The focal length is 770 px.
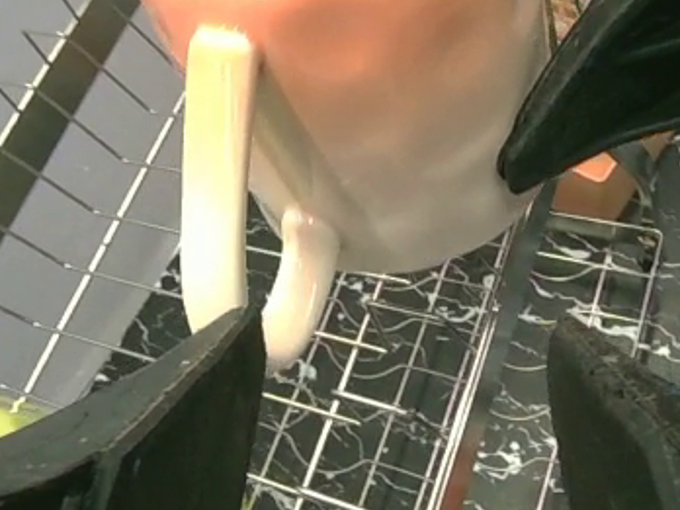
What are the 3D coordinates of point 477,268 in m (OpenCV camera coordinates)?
(0.120, 0.012, 0.659)

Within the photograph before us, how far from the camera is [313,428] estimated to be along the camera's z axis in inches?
25.39

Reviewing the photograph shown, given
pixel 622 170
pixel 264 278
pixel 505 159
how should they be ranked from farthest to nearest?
pixel 264 278
pixel 622 170
pixel 505 159

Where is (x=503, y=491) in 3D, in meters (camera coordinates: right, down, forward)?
(0.123, 0.178, 0.573)

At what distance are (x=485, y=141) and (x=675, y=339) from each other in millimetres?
478

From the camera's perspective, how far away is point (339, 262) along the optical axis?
19.2 centimetres

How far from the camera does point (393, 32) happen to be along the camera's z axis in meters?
0.139

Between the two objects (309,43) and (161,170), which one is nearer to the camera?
(309,43)

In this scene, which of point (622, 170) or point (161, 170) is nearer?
point (622, 170)

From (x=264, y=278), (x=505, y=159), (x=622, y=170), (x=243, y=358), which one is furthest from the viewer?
(x=264, y=278)

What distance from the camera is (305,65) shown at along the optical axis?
143 mm

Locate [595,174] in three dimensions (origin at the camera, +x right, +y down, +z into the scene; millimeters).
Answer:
(194, -61, 566)

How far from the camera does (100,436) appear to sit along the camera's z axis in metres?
0.086

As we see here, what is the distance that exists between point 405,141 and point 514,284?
0.375 ft

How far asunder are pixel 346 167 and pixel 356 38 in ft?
0.106

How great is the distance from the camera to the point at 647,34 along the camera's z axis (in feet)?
0.518

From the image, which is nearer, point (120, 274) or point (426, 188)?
point (426, 188)

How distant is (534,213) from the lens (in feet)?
0.868

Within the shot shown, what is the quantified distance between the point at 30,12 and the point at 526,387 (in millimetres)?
480

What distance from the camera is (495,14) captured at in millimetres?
148

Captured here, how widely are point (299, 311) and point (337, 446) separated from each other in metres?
0.479

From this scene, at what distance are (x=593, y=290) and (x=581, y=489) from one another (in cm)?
53.2

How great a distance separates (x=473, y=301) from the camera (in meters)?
0.646
